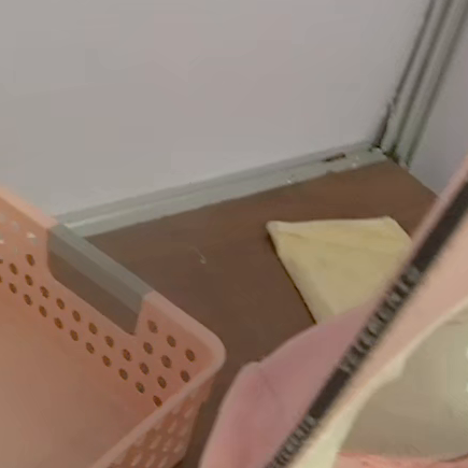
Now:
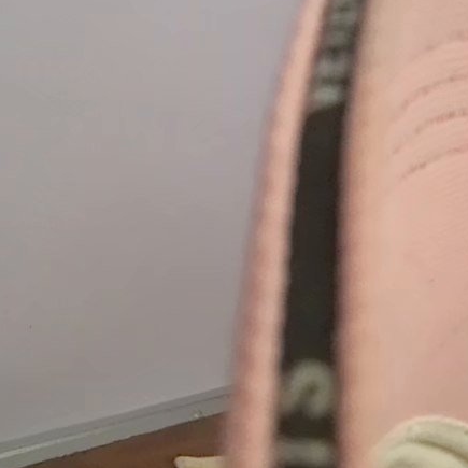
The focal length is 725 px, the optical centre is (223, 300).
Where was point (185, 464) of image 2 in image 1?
[277, 229]
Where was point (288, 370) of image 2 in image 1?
moved
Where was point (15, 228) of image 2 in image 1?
out of view
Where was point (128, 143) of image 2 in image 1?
out of view
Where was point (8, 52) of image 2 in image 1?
out of view
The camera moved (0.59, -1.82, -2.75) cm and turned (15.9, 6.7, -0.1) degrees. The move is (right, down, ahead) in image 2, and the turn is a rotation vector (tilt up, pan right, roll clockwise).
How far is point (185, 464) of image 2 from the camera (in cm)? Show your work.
Match in image 1: (277, 229)
Lens distortion: small, but non-square pixels can throw off triangulation
Depth by eye ≈ 65.8 cm
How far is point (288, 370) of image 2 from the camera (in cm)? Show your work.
Match in image 1: it moved, so can't triangulate
Depth by eye ≈ 5.5 cm
